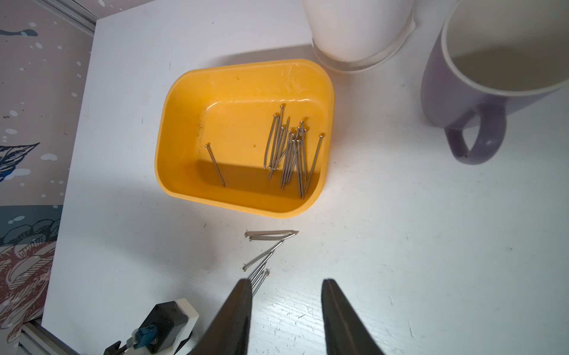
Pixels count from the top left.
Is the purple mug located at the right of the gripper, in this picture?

yes

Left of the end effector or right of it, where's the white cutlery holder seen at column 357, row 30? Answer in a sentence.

Aligning the TCP with the white cutlery holder requires a shift to the right.

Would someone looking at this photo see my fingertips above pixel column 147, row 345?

Yes.

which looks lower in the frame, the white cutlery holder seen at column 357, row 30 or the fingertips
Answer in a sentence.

In the frame, the fingertips appear lower than the white cutlery holder seen at column 357, row 30.

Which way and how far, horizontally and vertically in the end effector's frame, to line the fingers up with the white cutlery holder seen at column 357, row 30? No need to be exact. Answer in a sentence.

In gripper coordinates, pointing the fingers straight at the white cutlery holder seen at column 357, row 30 calls for a shift of 0.07 m to the right and 0.12 m up.

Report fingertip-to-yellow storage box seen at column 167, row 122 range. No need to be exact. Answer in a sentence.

The Euclidean distance from the gripper fingertips to the yellow storage box is 0.29 m.

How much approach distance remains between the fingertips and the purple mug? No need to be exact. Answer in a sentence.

Along the tool axis, the purple mug sits beyond the tool tip by 0.09 m.

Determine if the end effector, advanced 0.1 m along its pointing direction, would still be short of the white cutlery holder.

yes

